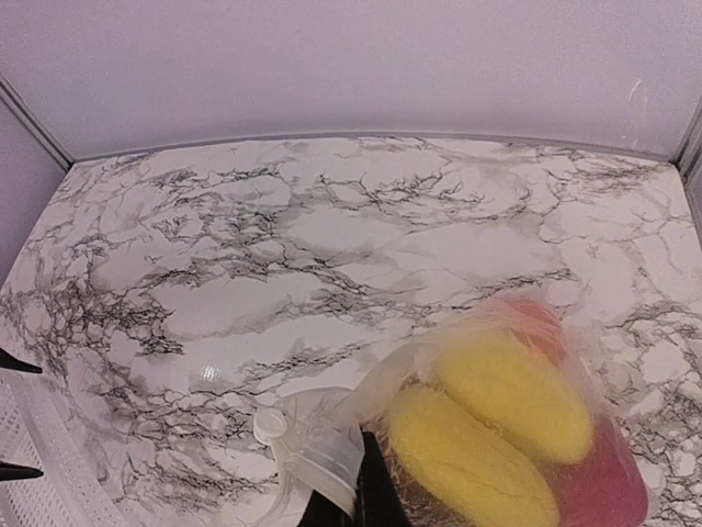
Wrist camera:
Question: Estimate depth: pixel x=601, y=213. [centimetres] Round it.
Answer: 34 cm

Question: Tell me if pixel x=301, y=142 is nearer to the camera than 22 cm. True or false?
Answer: false

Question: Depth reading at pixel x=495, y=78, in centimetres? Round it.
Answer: 38 cm

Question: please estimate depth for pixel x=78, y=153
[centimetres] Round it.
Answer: 71 cm

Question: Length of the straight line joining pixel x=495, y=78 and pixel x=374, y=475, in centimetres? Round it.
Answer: 44 cm

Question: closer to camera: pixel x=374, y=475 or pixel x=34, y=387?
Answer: pixel x=374, y=475

